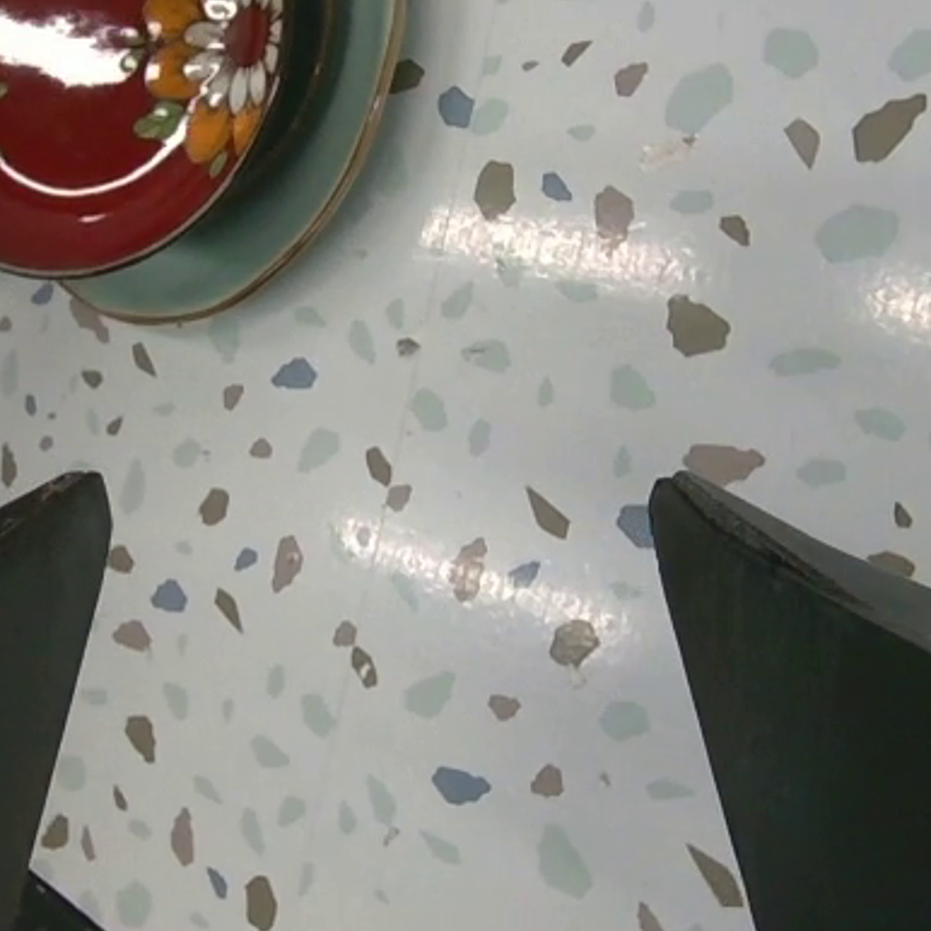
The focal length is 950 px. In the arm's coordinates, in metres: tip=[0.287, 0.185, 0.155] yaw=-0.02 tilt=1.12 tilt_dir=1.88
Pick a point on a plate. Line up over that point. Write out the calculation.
Plate: at (201, 276)
Spot straight below the gripper: (662, 505)
Gap right in the picture ≈ -0.154 m
Gap up in the picture ≈ 0.083 m
Picture right, in the arm's axes = (cos(yaw), sin(yaw)) = (cos(-0.02), sin(-0.02)) = (1.000, -0.020)
Picture up, in the arm's axes = (-sin(yaw), cos(yaw)) = (0.020, 1.000)
Move = gap right · picture right + gap up · picture up = -0.154 · (1.000, -0.020) + 0.083 · (0.020, 1.000) = (-0.152, 0.086) m
Target = tip + move = (0.287, 0.185) + (-0.152, 0.086) = (0.135, 0.271) m
Distance to move = √((-0.152)² + 0.086²) = 0.175 m
Lined up before the move (within 0.02 m)? 0.175 ≥ 0.02, so no
